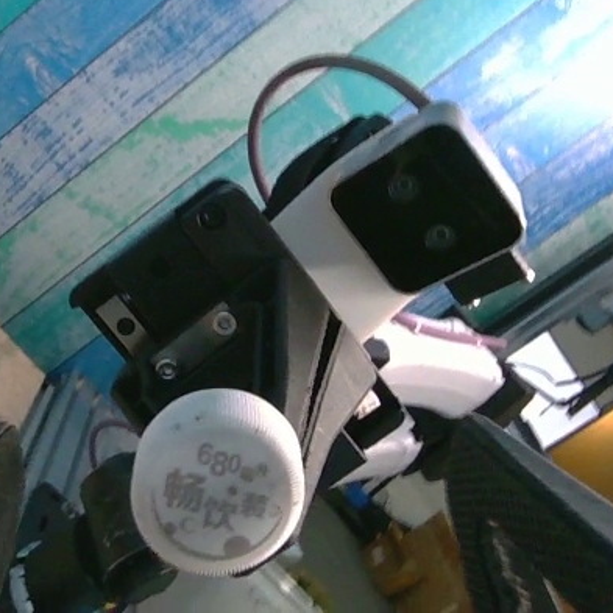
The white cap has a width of three centimetres.
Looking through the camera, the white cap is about ten centimetres away.
